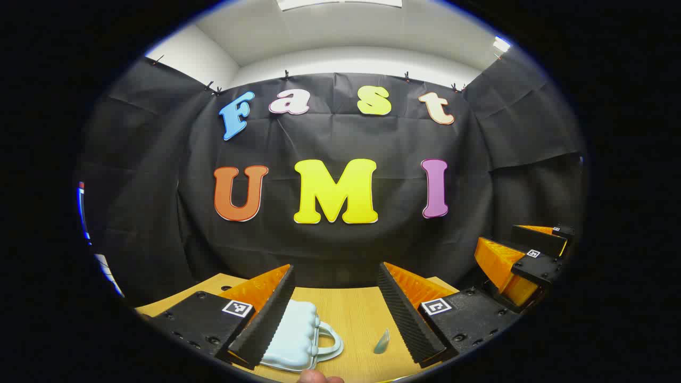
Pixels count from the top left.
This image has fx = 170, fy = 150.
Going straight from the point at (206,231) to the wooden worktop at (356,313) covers seventy-seven centimetres.
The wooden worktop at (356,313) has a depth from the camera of forty-five centimetres.
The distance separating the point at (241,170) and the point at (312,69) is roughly seventy-four centimetres.
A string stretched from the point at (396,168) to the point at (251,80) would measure one hundred five centimetres.
